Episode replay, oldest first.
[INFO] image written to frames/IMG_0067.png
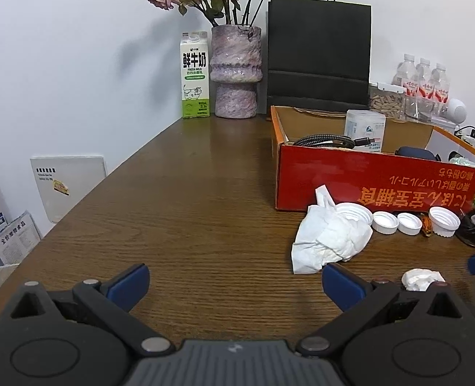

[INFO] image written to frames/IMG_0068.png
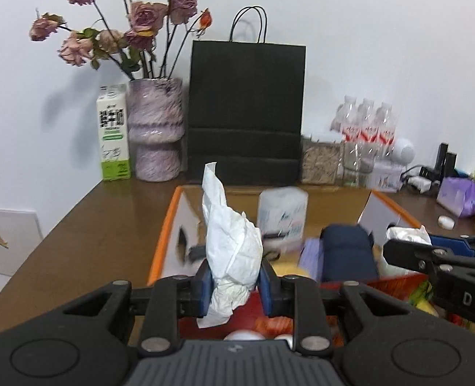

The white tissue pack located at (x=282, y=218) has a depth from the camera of 35.1 centimetres.
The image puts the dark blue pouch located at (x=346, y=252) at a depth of 32.3 centimetres.
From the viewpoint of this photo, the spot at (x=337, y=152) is 63.5 centimetres away.
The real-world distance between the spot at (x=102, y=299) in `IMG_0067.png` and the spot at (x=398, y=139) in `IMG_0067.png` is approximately 53.1 centimetres.
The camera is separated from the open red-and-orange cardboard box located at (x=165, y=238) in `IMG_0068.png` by 27.5 centimetres.
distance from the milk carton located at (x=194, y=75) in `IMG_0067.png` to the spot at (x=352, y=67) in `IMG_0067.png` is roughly 40.3 centimetres
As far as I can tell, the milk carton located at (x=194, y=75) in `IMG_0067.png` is 65.9 centimetres from the camera.
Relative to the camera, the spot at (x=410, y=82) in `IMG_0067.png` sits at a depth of 61.9 centimetres.
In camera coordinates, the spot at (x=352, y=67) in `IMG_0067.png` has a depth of 58.2 centimetres.
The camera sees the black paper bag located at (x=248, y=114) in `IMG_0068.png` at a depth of 59.2 centimetres.
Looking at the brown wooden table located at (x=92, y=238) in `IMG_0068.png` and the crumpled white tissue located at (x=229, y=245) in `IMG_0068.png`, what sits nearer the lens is the crumpled white tissue.
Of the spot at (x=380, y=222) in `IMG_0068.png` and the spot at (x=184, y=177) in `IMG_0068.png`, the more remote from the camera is the spot at (x=184, y=177) in `IMG_0068.png`.
